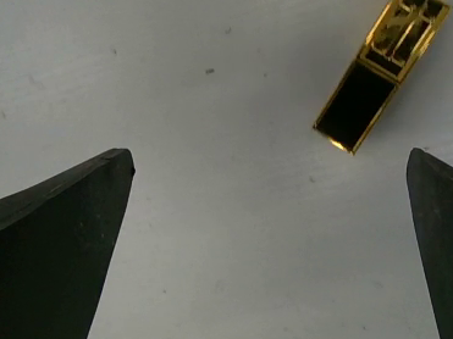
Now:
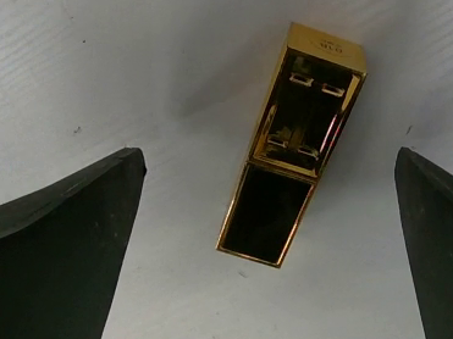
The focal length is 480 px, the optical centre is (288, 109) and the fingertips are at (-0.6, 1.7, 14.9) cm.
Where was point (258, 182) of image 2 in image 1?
[357, 77]
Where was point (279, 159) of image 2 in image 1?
[376, 62]
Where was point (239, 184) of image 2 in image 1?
[343, 77]
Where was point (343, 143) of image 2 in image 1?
[420, 73]
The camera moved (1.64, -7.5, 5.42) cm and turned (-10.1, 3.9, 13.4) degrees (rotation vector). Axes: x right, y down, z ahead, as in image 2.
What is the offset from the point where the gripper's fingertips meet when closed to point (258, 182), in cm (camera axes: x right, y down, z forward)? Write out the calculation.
In image 1: (357, 77)
Lens distortion: small
Corrected for the turn = (357, 77) rotated by (10.1, -3.9, -13.4) degrees = (306, -20)
Shift in y = -20 − 182 = -202 px
Pixels from centre = -20 − 109 = -129 px
Depth = (focal length × move down − pixels from centre × move ahead) / shift = (480 × (-7.5) − (-129) × 5.42) / (-202) = (-3600 − (-699.18)) / (-202) = -2900.82 / (-202) = 14.4 cm
Right of the camera = (x − centre x) × depth / focal length = (258 − 288) × 14.4 / 480 = -0.9 cm
Down from the camera = (y − centre y) × depth / focal length = (182 − 109) × 14.4 / 480 = 2.2 cm
Offset = (right, down, depth) − fingertips = (-0.9, 2.2, 14.4) − (-0.6, 1.7, 14.9) = (-0.3, 0.5, -0.5) cm
Between the fingers? yes
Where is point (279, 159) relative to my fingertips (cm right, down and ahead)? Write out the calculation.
In image 1: (376, 62)
Lens distortion: small
Corrected for the turn = (376, 62) rotated by (10.1, -3.9, -13.4) degrees = (322, -40)
Shift in y = -40 − 159 = -199 px
Pixels from centre = -40 − 109 = -149 px
Depth = (focal length × move down − pixels from centre × move ahead) / shift = (480 × (-7.5) − (-149) × 5.42) / (-199) = (-3600 − (-807.58)) / (-199) = -2792.42 / (-199) = 14.0 cm
Right of the camera = (x − centre x) × depth / focal length = (279 − 288) × 14.0 / 480 = -0.3 cm
Down from the camera = (y − centre y) × depth / focal length = (159 − 109) × 14.0 / 480 = 1.5 cm
Offset = (right, down, depth) − fingertips = (-0.3, 1.5, 14.0) − (-0.6, 1.7, 14.9) = (0.3, -0.2, -0.9) cm
Between the fingers? yes
